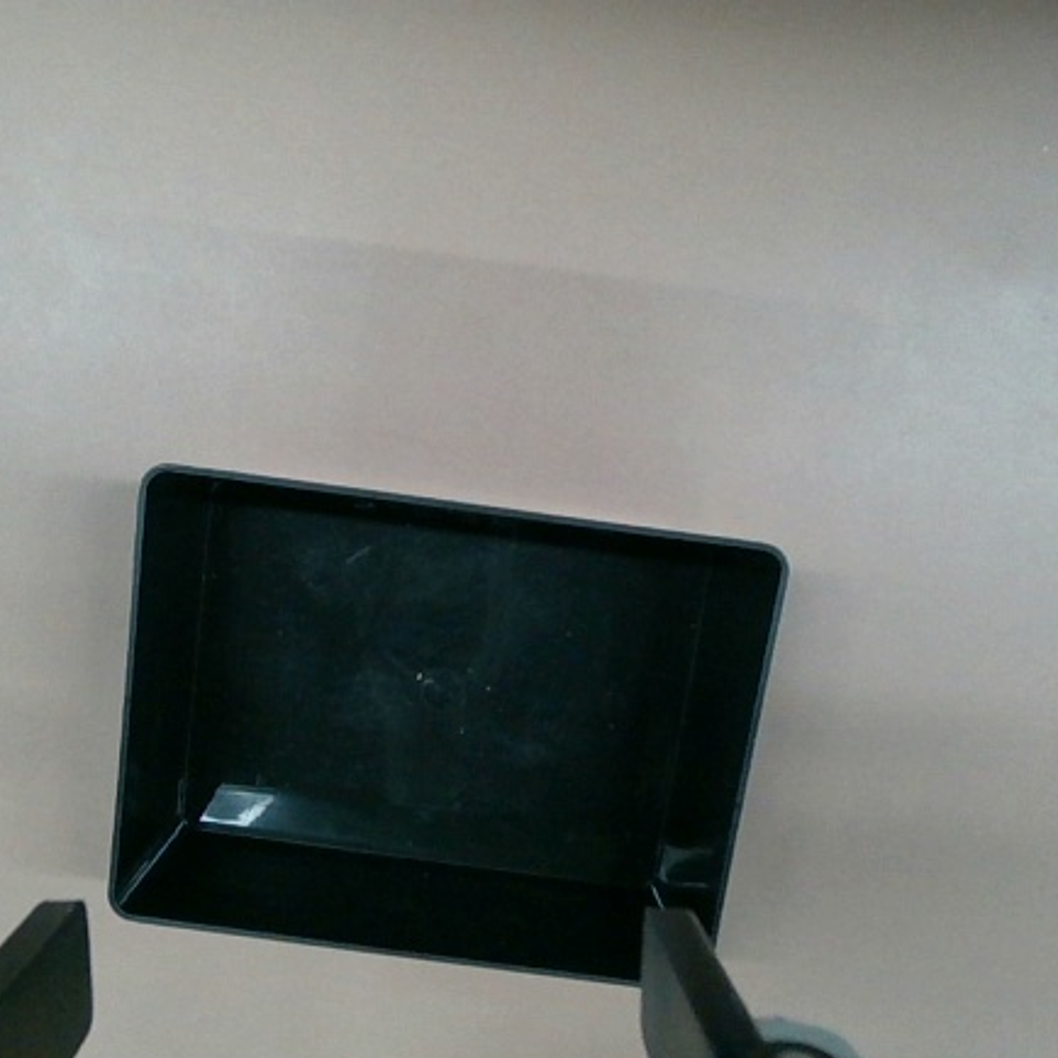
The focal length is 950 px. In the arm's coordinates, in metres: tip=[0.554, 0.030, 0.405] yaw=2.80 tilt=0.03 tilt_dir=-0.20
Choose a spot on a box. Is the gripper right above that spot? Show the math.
Box: pixel (444, 708)
Going straight down, the gripper lands at: (435, 607)
Gap right in the picture ≈ 0.004 m
Gap up in the picture ≈ -0.062 m
Picture right, in the arm's axes = (cos(yaw), sin(yaw)) = (cos(2.80), sin(2.80)) = (-0.942, 0.335)
Picture up, in the arm's axes = (-sin(yaw), cos(yaw)) = (-0.335, -0.942)
Move = gap right * picture right + gap up * picture up = 0.004 * (-0.942, 0.335) + (-0.062) * (-0.335, -0.942) = (0.017, 0.060) m
Target = tip + move = (0.554, 0.030) + (0.017, 0.060) = (0.571, 0.090) m
Distance to move = sqrt(0.017^2 + 0.060^2) = 0.062 m
Lined up (within 0.02 m)? 0.062 >= 0.02, so no
